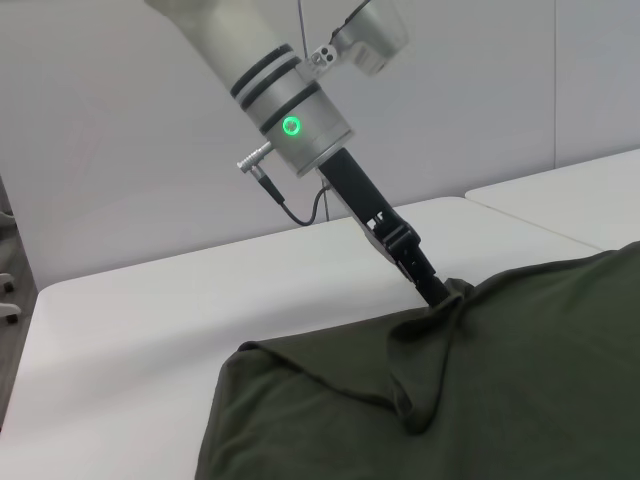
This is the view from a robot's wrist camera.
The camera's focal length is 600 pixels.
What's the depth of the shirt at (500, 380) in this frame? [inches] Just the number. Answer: 17.4
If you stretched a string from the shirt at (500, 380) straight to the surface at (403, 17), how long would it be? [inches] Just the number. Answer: 22.2
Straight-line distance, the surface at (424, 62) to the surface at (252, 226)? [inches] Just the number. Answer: 13.3
